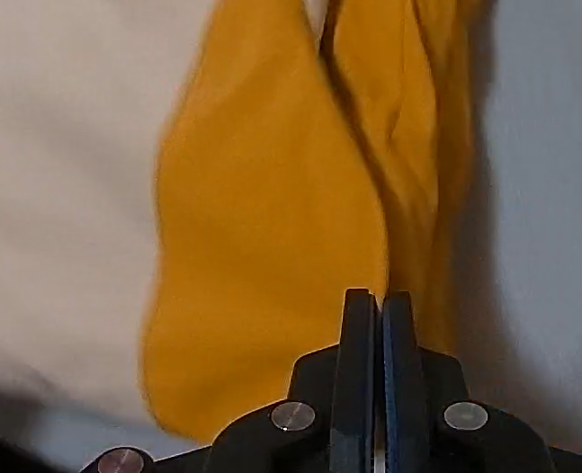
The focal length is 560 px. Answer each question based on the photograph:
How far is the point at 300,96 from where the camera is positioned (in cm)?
18.6

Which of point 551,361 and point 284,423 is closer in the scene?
point 284,423

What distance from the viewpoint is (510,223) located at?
0.231m

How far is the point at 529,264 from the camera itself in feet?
0.735

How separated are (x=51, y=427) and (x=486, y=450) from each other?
0.297 meters

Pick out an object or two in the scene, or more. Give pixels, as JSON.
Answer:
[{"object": "garment", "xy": [263, 89]}]

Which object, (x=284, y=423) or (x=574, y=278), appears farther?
(x=574, y=278)

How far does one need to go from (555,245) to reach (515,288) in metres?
0.026

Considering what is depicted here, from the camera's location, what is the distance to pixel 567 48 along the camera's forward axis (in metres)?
0.236

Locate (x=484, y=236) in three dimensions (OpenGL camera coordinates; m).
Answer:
(0.085, -0.001, -0.234)

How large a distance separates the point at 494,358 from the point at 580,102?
0.411 feet

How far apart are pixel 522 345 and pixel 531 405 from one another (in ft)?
0.087

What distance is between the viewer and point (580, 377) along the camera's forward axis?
0.205 meters

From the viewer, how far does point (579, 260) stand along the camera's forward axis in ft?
0.707

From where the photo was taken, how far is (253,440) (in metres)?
0.075

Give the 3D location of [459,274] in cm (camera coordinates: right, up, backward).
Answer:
(7.3, -1.8, -23.5)

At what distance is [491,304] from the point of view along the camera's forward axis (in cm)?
22.7
